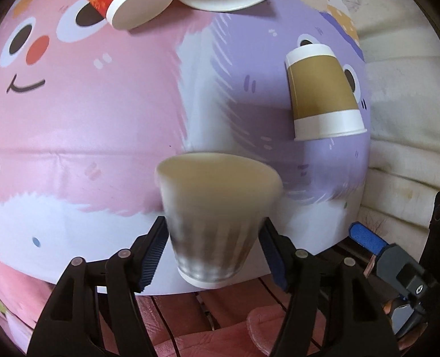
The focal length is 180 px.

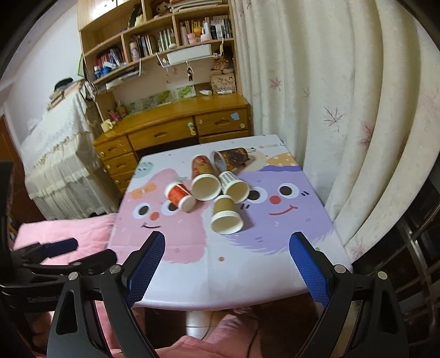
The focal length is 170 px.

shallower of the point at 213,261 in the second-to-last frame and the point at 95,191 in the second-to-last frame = point at 213,261 in the second-to-last frame
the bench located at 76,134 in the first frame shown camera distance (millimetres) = 115
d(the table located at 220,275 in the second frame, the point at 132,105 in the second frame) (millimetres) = 2239
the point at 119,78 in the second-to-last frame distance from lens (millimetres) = 117
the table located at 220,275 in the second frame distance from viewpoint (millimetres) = 403
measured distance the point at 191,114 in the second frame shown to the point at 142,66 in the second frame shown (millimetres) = 975
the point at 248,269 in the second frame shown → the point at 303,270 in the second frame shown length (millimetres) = 351
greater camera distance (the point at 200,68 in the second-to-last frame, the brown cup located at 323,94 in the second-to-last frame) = point at 200,68 in the second-to-last frame
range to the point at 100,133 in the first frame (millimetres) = 124
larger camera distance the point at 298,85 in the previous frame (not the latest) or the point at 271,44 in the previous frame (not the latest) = point at 271,44 in the previous frame (not the latest)
